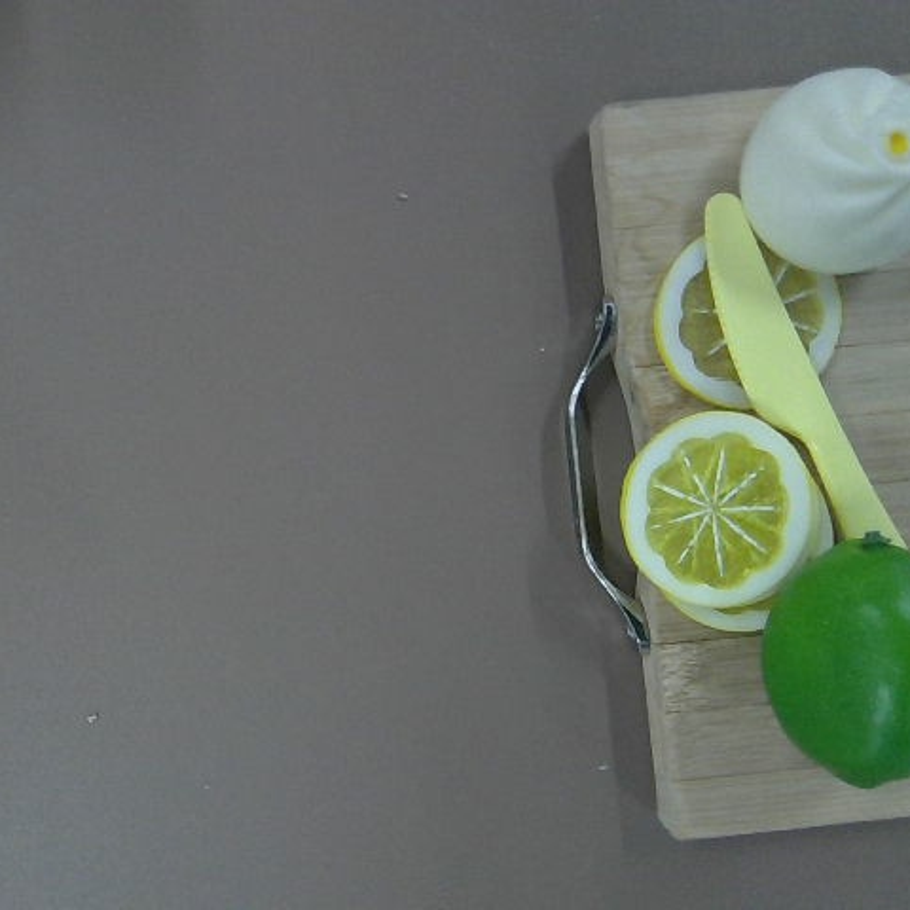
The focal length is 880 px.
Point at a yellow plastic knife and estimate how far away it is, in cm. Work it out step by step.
Position in the image: (778, 378)
Opposite edges: (749, 399), (812, 369)
Size in pixels = √((812 − 749)² + (399 − 369)²) = 70 px
True size ≈ 2.2 cm
Distance from the camera = focal length × true size / size in pixels = 880 × 2.2 / 70 = 27.7 cm
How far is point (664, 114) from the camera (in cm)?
27.9
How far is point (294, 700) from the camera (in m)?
0.296
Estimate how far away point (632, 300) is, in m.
0.279
